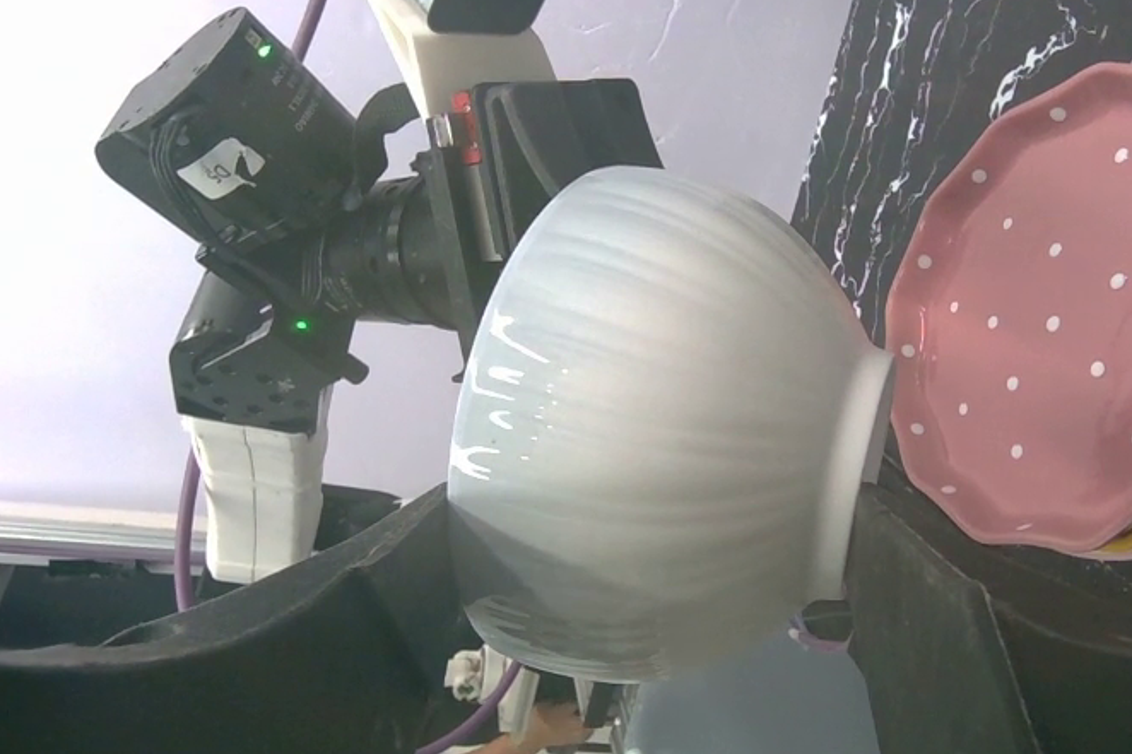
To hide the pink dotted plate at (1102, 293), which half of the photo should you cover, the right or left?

right

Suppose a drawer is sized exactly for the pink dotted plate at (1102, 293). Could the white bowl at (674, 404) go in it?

yes

